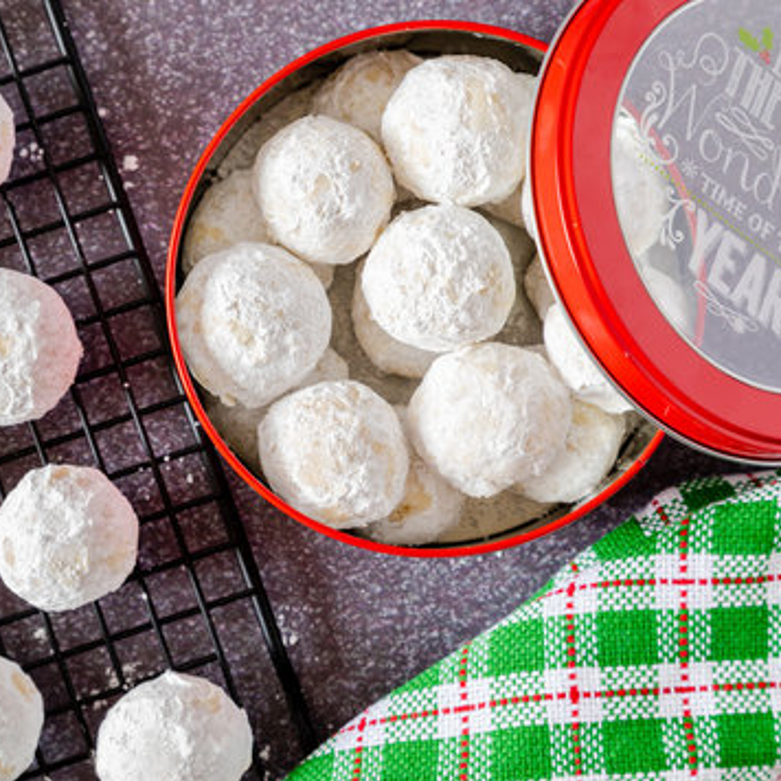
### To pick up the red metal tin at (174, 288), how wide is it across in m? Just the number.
0.126

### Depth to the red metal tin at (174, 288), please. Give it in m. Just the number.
0.470

